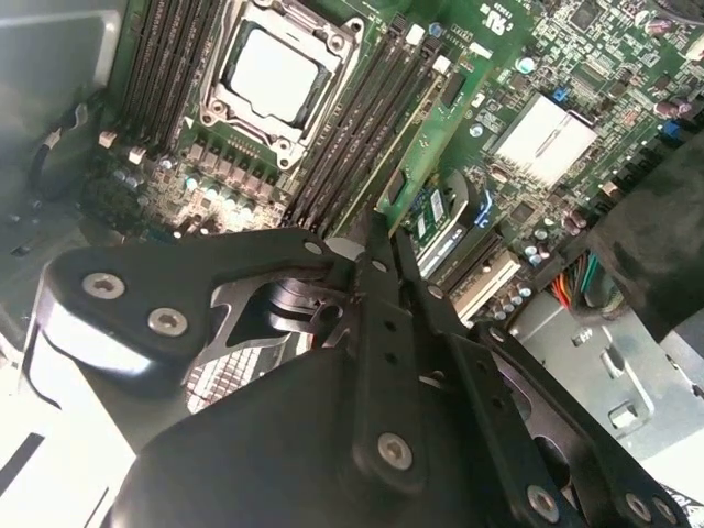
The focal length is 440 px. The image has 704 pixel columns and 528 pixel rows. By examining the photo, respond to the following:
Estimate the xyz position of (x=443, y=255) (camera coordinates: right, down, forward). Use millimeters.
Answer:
(51, -3, 239)

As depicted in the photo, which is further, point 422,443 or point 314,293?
point 314,293

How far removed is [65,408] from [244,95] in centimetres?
22.6

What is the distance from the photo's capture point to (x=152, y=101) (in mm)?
276

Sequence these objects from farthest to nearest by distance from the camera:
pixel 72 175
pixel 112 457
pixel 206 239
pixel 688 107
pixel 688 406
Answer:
pixel 72 175 > pixel 688 107 > pixel 688 406 > pixel 206 239 > pixel 112 457

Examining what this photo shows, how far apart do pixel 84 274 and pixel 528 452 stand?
8.4cm

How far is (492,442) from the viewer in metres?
0.075

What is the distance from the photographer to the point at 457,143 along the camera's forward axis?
0.274m

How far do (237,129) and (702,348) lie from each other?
0.271 m

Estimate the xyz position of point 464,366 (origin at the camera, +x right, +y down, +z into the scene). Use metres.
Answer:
(0.025, 0.023, 0.093)

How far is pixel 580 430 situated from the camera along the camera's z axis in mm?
97

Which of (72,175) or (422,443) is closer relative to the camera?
(422,443)

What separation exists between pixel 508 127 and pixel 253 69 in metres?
0.157

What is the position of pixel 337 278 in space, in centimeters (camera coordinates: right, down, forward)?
(-0.4, 0.5, 12.3)

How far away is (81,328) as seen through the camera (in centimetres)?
6.8

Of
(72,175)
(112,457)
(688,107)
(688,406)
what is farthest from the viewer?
(72,175)

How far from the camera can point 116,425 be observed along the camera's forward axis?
0.218 ft

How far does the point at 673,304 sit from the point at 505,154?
0.120 m

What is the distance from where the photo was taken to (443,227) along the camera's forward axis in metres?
0.228

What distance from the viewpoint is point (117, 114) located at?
283 mm

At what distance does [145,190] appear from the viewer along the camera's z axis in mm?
313

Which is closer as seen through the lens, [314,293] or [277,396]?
[277,396]
